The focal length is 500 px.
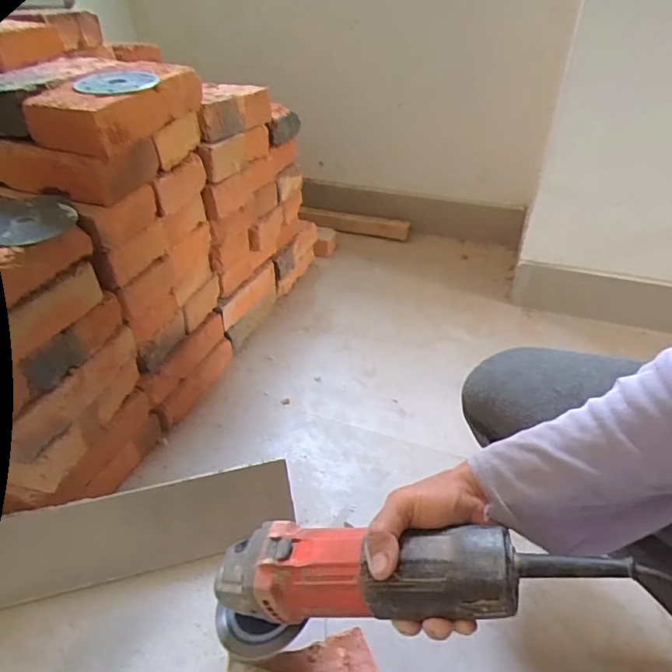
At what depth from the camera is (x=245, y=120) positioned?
711 millimetres

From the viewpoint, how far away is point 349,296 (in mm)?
1017

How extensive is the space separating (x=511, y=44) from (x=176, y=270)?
0.773 meters

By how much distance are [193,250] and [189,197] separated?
0.078 metres

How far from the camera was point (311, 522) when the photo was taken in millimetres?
614

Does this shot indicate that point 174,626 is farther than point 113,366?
No

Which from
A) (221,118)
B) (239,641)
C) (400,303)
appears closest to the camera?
(239,641)

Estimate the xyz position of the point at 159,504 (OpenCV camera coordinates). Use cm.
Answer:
(-19.4, 18.5, 55.3)

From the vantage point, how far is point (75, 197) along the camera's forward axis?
1.737ft

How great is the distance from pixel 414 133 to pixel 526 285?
439 mm

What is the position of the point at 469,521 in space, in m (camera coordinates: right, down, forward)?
(0.098, 0.136, 0.369)

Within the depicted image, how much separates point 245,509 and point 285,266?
50.0 centimetres

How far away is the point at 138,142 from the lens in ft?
1.719

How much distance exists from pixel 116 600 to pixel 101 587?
0.022 meters

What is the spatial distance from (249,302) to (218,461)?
286mm

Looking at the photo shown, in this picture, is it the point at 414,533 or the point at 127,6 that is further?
the point at 127,6

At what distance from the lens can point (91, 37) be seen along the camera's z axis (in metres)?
0.659

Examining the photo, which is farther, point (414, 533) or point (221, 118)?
point (221, 118)

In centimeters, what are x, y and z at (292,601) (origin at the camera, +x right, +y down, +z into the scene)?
(-3.3, 19.7, 37.4)

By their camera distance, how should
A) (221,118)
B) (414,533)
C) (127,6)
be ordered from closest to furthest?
(414,533)
(221,118)
(127,6)

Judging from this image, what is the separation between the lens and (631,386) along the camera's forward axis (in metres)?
0.348

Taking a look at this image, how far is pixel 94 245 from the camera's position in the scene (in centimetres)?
52.6

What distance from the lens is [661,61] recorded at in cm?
66.3
